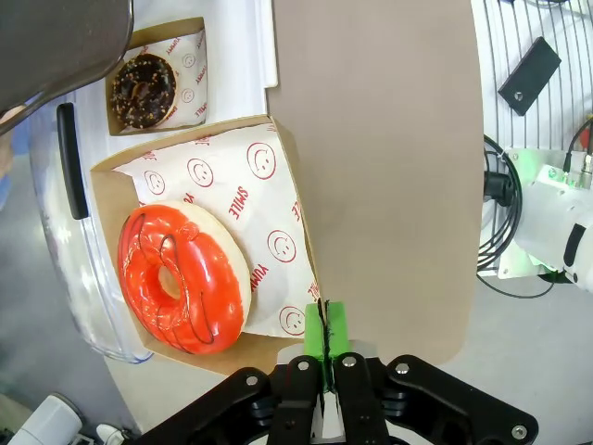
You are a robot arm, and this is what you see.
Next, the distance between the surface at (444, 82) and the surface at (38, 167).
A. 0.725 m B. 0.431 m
B
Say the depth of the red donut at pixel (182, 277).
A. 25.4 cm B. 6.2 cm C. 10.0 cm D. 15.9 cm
D
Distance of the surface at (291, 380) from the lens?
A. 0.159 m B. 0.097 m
B
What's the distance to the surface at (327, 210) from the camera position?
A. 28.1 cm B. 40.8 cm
B
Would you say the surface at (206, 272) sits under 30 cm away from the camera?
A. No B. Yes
B
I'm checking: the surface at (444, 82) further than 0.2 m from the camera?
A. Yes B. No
A
